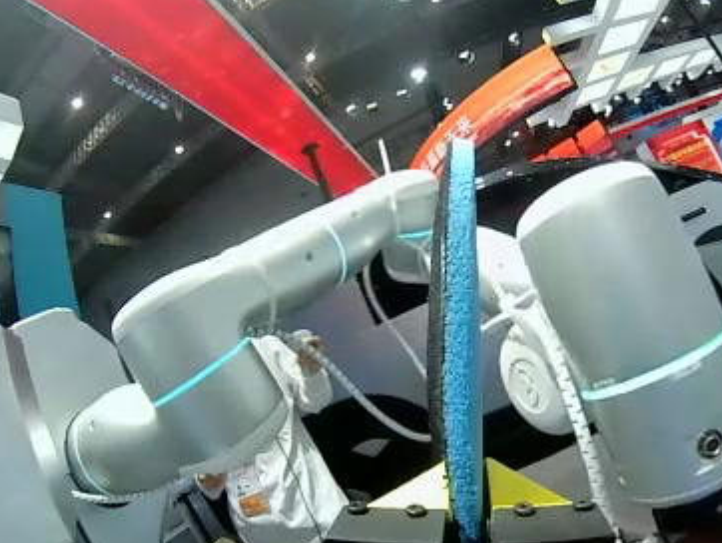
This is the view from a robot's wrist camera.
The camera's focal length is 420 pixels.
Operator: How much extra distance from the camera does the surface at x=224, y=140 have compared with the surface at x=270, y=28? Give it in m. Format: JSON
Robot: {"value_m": 1.33}
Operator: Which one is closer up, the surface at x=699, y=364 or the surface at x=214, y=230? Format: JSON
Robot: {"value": "surface at x=699, y=364"}
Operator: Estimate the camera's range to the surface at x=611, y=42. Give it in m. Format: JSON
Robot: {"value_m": 5.70}
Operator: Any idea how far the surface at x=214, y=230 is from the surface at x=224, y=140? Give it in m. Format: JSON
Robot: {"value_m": 1.55}
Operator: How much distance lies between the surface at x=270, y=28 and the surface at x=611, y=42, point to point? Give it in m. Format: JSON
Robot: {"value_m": 5.58}
